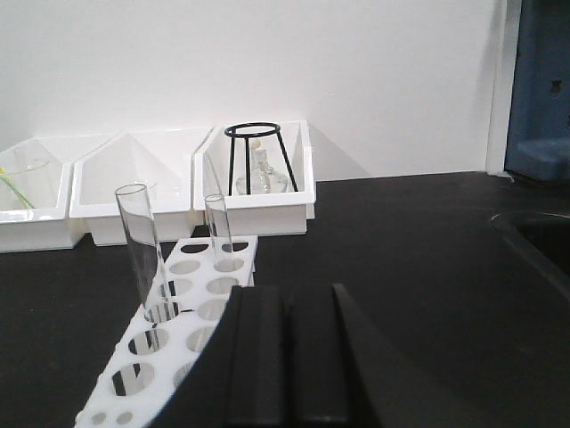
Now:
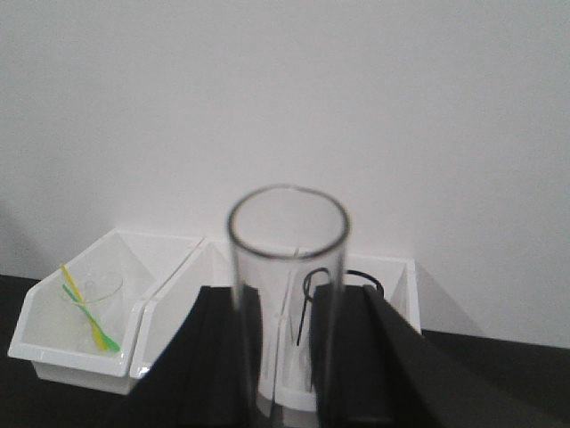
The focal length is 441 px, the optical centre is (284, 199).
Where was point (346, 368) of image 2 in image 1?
on the gripper
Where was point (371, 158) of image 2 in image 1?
[257, 30]
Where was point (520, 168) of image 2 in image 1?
[373, 23]
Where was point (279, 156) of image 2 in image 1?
[178, 39]
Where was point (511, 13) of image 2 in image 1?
out of view
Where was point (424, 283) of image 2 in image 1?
[317, 139]
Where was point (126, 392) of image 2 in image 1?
[68, 245]
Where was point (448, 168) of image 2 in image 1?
[319, 31]
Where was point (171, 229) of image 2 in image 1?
[88, 127]
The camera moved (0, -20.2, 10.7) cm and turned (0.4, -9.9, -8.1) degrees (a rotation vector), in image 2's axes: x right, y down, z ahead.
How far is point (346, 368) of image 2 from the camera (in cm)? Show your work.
Match in image 1: it moves with the camera, so can't triangulate
Depth: about 8.5 cm
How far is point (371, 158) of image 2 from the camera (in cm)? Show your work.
Match in image 1: (257, 30)
Lens distortion: small
Without the rotation = (257, 30) rotated by (-0.4, 9.9, 8.1) degrees = (357, 35)
Shift in y = 35 - 158 = -123 px
Pixels from centre = 35 - 199 = -164 px
Depth = (focal length * move down - pixels from centre * move ahead) / shift = (441 * (-20.2) - (-164) * 10.7) / (-123) = (-8908.2 - (-1754.8)) / (-123) = -7153.4 / (-123) = 58.2 cm
